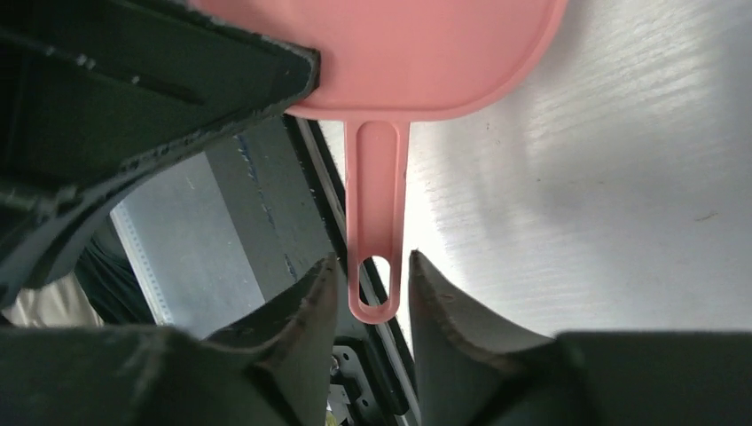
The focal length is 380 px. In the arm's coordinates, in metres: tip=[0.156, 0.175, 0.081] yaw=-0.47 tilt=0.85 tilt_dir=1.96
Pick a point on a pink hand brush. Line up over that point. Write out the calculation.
Pink hand brush: pixel (398, 52)
Where the gripper would land: (382, 257)
Offset right in the image ≈ 0.005 m
Offset up in the image ≈ 0.076 m
Image right, in the arm's axes = (cos(yaw), sin(yaw)) = (cos(-0.47), sin(-0.47)) = (0.892, -0.453)
Image up, in the arm's axes = (-sin(yaw), cos(yaw)) = (0.453, 0.892)
Move = offset right · image right + offset up · image up = 0.005 · (0.892, -0.453) + 0.076 · (0.453, 0.892) = (0.039, 0.066) m
New position = tip + move = (0.156, 0.175) + (0.039, 0.066) = (0.195, 0.241) m
Distance to move = √(0.039² + 0.066²) = 0.077 m
Already lined up (within 0.02 m)? 0.077 ≥ 0.02, so no
